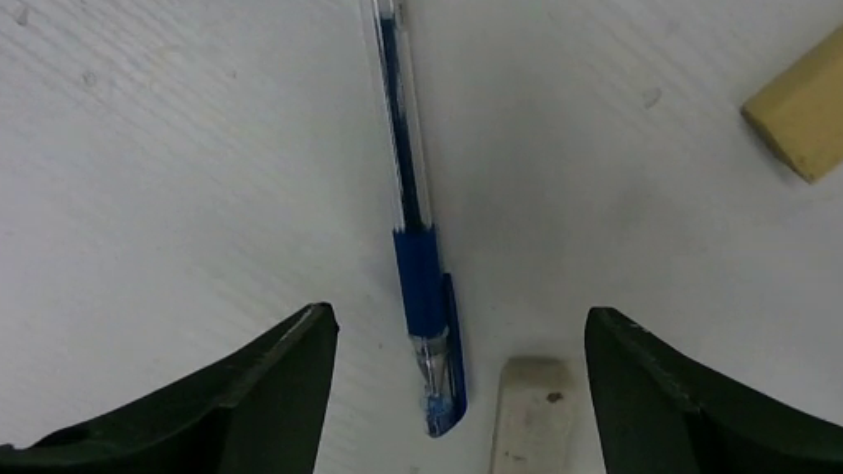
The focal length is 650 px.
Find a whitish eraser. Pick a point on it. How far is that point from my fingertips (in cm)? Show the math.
Where the fingertips would meet: pixel (457, 318), depth ≈ 14.9 cm
Whitish eraser: pixel (529, 460), depth ≈ 18.4 cm
Forward = object depth - fingertip depth = 18.4 - 14.9 = 3.5 cm
Right of the fingertips ≈ 2.1 cm
Down from the fingertips ≈ 4.5 cm
Distance = √(forward² + right² + down²) = √(3.5² + 2.1² + 4.5²) = 6.1 cm
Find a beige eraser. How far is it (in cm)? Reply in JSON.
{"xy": [838, 92], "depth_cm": 13.5}
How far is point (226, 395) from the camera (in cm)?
9.1
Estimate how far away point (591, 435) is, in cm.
19.4
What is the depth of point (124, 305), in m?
0.170
